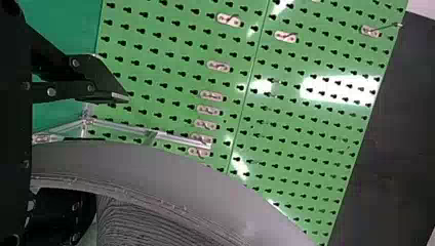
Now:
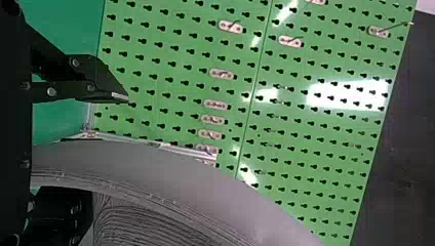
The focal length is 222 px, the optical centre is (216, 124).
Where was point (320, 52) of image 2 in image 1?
[314, 49]
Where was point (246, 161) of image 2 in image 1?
[239, 151]
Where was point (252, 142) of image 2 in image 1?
[246, 133]
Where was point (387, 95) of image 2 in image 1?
[374, 93]
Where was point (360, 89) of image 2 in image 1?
[350, 86]
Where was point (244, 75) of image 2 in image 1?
[240, 68]
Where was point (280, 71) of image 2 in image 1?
[275, 65]
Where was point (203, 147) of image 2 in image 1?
[198, 136]
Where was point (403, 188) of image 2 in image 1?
[384, 179]
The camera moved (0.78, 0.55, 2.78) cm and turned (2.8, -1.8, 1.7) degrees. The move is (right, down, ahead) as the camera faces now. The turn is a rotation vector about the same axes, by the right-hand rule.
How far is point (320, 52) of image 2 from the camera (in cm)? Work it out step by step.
In image 1: (314, 49)
Lens distortion: small
Corrected for the turn = (314, 49) rotated by (-2.8, 1.8, -1.7) degrees = (319, 57)
Parallax in y = 57 − 52 = 5 px, too small to triangulate
Estimated depth ≈ 73.8 cm
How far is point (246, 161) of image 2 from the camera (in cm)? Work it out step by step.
In image 1: (239, 151)
Lens distortion: small
Corrected for the turn = (239, 151) rotated by (-2.8, 1.8, -1.7) degrees = (247, 161)
Parallax in x = 247 − 246 = 1 px, too small to triangulate
Estimated depth ≈ 75.8 cm
